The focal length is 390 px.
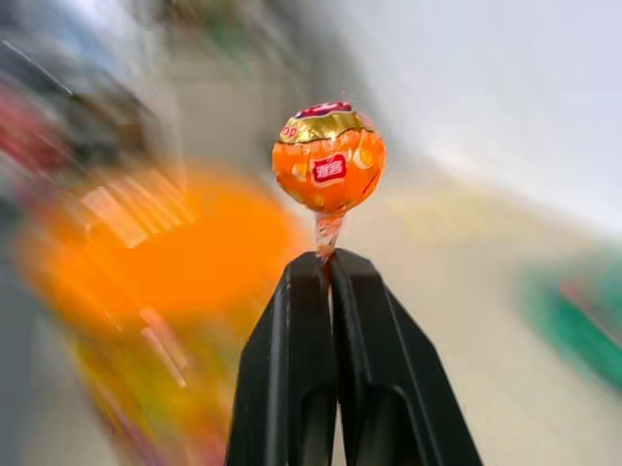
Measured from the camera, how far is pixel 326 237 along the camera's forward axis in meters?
0.095

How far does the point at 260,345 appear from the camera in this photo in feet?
0.217

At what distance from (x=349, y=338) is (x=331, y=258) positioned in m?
0.030

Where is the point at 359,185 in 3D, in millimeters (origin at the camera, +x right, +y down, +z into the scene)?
(13, -11, 90)

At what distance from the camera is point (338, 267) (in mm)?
86

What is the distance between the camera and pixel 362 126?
9.0cm

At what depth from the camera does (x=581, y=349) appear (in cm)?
34.6

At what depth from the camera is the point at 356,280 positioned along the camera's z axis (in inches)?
3.12

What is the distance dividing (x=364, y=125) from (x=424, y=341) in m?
0.051

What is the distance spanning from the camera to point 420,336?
0.067 metres

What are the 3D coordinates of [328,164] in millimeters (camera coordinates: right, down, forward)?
(5, -15, 87)

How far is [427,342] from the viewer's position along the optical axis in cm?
6.6

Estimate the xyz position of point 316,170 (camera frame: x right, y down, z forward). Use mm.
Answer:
(2, -14, 88)

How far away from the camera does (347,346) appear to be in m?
0.067
